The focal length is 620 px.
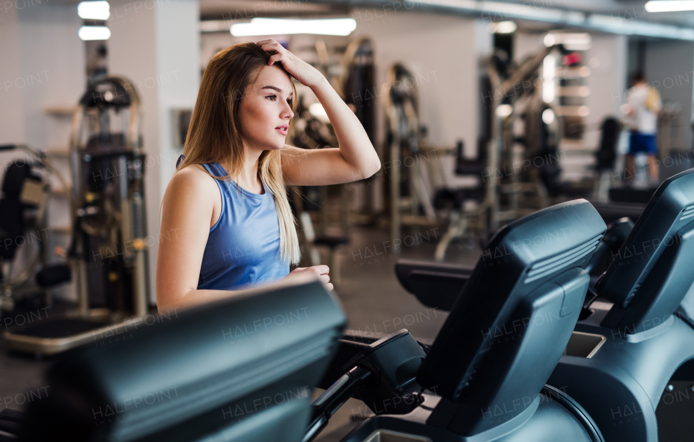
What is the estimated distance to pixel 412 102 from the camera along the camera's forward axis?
707 centimetres

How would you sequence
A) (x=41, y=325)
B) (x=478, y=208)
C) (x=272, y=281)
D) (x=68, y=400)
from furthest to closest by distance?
(x=478, y=208) > (x=41, y=325) > (x=272, y=281) > (x=68, y=400)

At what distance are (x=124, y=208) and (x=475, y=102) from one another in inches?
186

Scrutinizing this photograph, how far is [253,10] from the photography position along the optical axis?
1041 cm

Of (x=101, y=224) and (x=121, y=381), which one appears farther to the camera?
(x=101, y=224)

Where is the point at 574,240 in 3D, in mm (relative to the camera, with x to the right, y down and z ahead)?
(368, 31, 1008)

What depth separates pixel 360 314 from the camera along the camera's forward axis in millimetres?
4226

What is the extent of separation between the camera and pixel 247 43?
134cm

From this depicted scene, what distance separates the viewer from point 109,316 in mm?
4080

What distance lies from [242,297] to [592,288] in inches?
54.6

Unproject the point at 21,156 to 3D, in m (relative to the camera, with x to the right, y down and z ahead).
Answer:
(-2.45, -0.49, 4.69)

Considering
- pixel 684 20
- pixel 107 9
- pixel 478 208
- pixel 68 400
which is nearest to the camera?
pixel 68 400

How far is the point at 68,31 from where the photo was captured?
4.76m

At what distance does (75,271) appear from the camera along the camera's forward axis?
406cm

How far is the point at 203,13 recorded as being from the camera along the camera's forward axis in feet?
34.4

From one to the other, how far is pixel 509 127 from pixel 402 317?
3.99m

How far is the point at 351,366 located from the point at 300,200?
3.92 metres

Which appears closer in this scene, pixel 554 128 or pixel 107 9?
pixel 107 9

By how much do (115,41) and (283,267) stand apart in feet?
12.4

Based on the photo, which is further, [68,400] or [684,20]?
[684,20]

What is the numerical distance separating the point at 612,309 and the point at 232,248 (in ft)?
3.17

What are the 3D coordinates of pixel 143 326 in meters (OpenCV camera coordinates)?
(-0.15, 0.08, 0.46)

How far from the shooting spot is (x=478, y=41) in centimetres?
731
